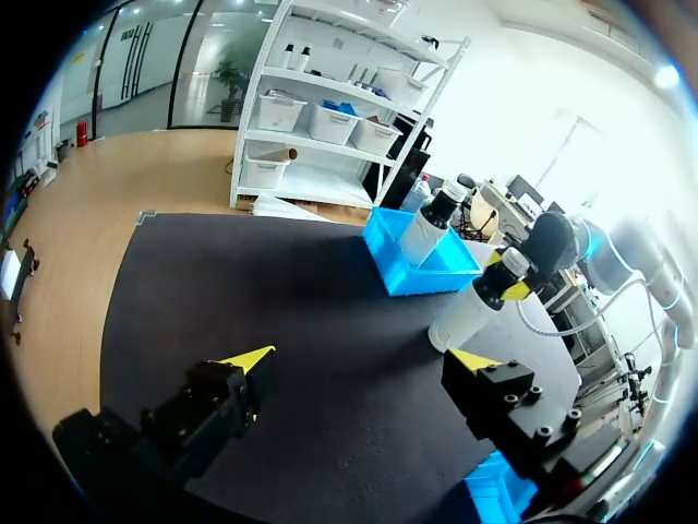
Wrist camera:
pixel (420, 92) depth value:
114.7cm.
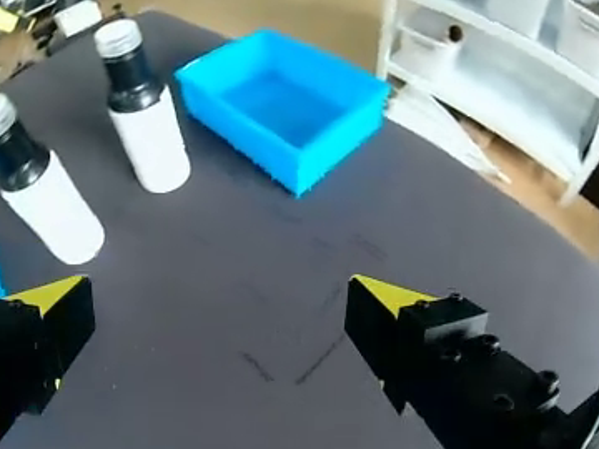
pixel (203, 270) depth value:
33.8cm.
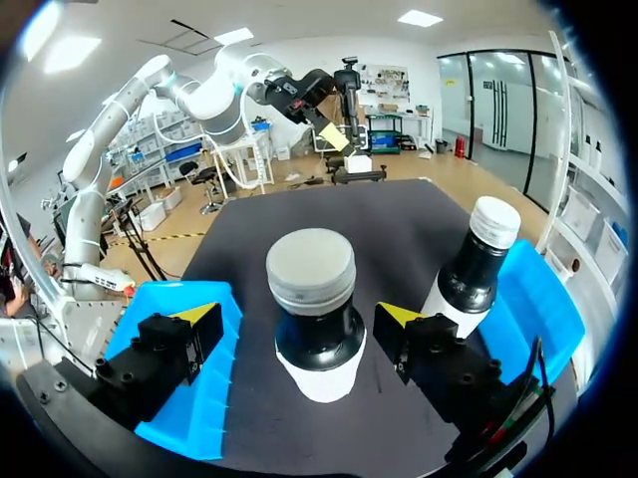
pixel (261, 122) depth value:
285.9cm.
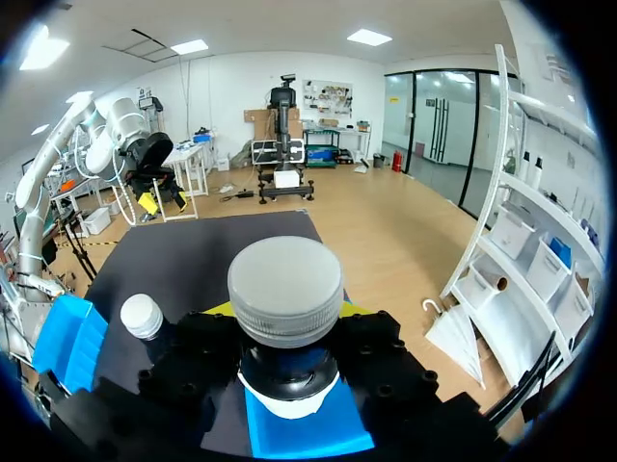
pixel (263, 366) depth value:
7.8cm.
